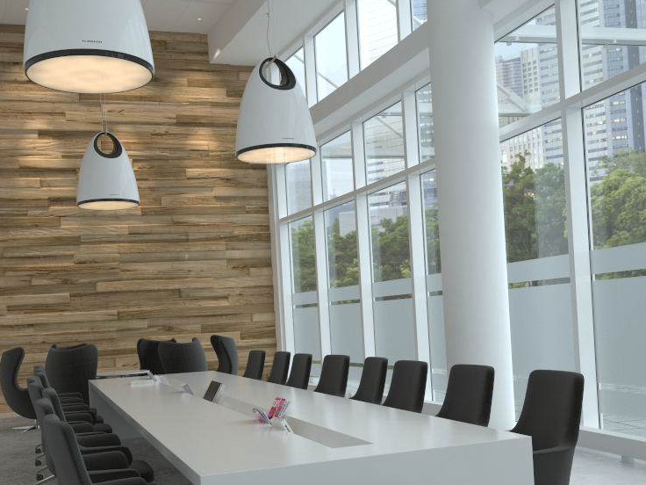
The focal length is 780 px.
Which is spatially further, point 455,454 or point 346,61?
point 346,61

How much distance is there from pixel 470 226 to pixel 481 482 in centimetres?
469

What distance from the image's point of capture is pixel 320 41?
1328 centimetres

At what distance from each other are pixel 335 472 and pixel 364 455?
5.9 inches

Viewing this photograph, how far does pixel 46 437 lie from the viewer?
10.1 feet

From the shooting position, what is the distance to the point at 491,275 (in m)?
7.76

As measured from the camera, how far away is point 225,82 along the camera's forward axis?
14.9 meters

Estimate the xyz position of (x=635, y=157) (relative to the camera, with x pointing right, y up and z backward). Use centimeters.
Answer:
(263, 71, -675)

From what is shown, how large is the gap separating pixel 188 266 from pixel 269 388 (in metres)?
8.02

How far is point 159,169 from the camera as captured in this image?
1432cm

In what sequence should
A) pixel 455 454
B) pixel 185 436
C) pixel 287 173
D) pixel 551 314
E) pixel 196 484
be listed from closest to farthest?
pixel 196 484, pixel 455 454, pixel 185 436, pixel 551 314, pixel 287 173

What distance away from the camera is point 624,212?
687cm

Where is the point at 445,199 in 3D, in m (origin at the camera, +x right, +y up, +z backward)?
(1.23, 0.42, -7.97)

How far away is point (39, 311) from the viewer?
13376mm

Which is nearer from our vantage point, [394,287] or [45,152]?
[394,287]

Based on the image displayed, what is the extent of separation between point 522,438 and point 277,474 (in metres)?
1.14

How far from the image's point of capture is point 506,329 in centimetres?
780

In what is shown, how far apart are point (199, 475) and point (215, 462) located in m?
0.26

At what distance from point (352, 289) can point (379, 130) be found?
8.25ft

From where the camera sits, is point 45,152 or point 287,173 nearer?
point 45,152

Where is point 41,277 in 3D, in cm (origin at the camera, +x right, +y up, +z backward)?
(-489, -60, -1342)

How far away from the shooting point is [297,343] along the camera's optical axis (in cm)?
1433

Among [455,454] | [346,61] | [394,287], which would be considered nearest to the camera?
[455,454]
